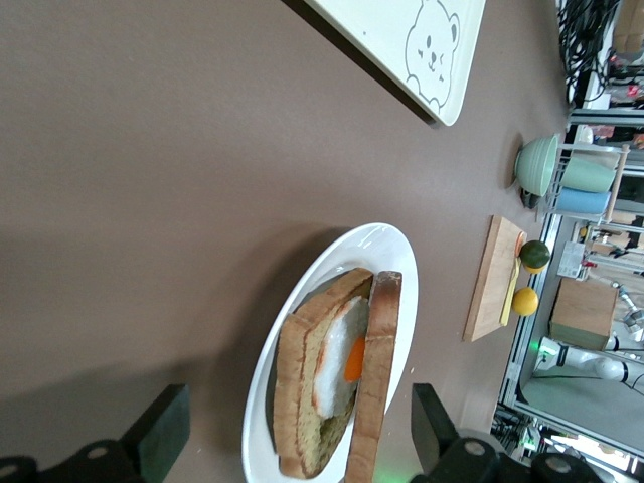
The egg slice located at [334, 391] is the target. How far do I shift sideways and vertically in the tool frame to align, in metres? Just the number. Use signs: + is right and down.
(+0.016, +0.050)

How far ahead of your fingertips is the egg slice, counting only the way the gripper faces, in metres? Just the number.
0.105

